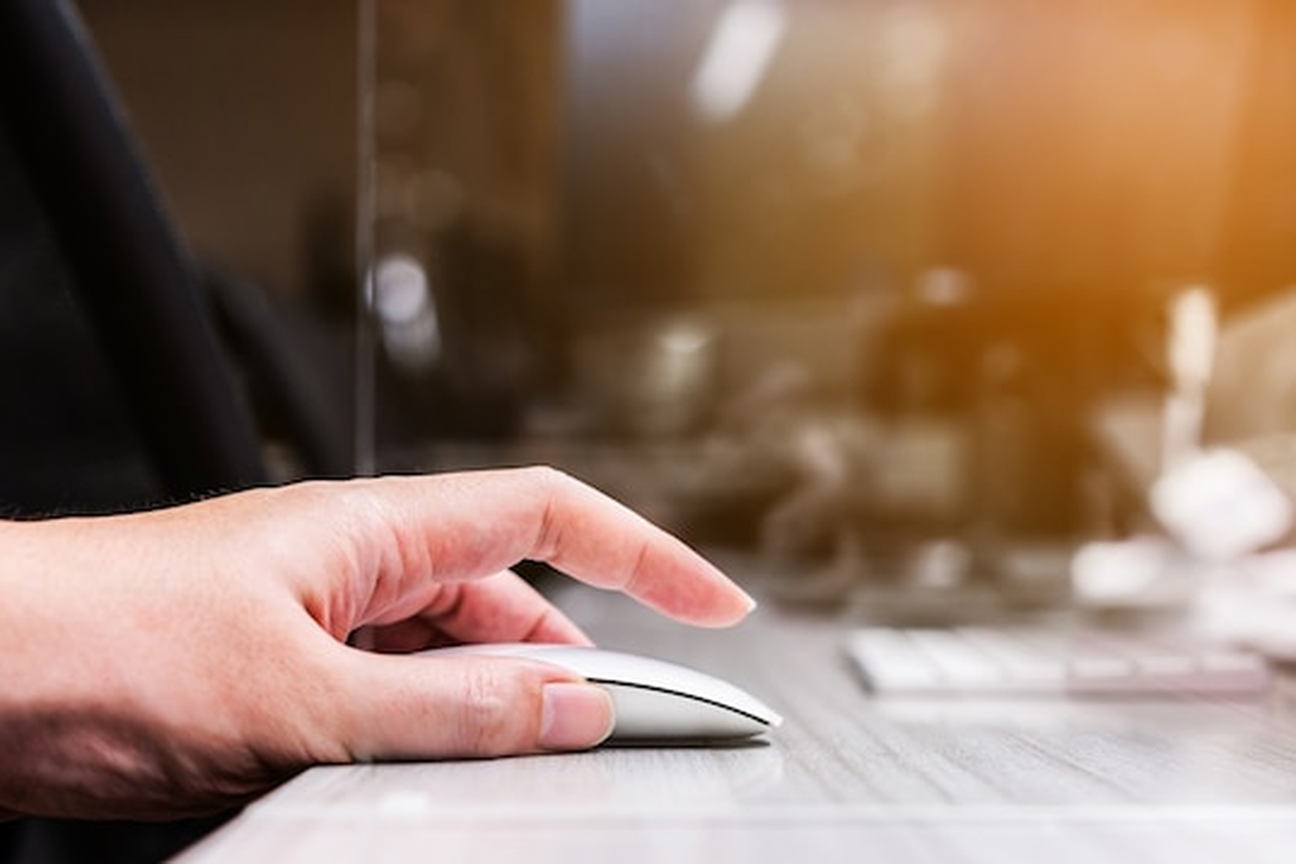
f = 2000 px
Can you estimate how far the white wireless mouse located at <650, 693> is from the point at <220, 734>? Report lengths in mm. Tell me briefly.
113 mm
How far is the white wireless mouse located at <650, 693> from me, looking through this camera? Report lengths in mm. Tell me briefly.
Close to 541 mm.
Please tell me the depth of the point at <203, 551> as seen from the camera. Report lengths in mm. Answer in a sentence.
I'd say 503 mm.
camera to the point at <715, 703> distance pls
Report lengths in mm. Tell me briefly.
Somewhere near 549 mm.
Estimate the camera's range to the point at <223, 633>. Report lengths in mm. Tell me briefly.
Estimated at 495 mm.
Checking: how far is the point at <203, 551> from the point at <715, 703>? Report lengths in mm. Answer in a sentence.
My estimate is 143 mm.
